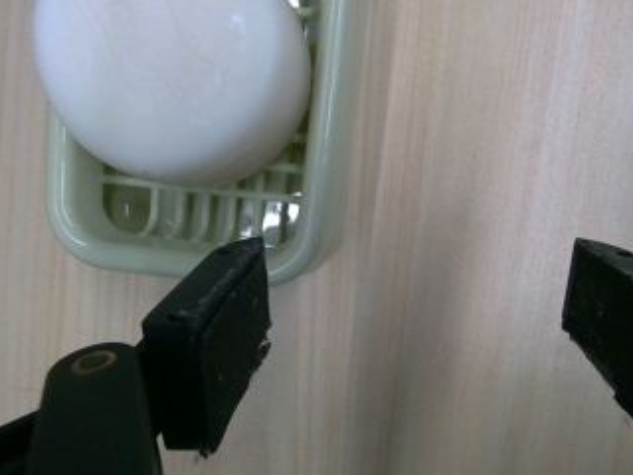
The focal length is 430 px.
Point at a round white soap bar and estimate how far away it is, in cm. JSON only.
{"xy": [175, 74], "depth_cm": 10.1}
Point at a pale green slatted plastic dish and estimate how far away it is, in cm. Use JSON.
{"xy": [137, 224], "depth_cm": 14.3}
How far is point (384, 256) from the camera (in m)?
0.155
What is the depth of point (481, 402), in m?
0.159
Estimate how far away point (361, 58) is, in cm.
14.9
